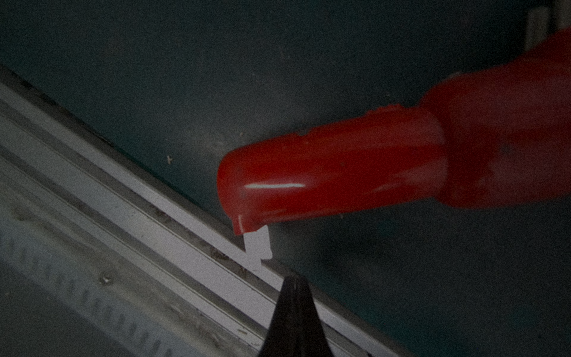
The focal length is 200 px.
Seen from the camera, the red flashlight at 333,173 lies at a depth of 3 inches.
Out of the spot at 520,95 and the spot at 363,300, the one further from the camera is the spot at 363,300.
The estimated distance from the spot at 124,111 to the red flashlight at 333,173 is 5 inches.
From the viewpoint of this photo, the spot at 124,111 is 5 inches away.
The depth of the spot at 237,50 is 4 inches.
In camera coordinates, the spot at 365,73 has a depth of 4 inches.
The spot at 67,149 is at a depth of 5 inches.
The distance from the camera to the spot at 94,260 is 6 inches.
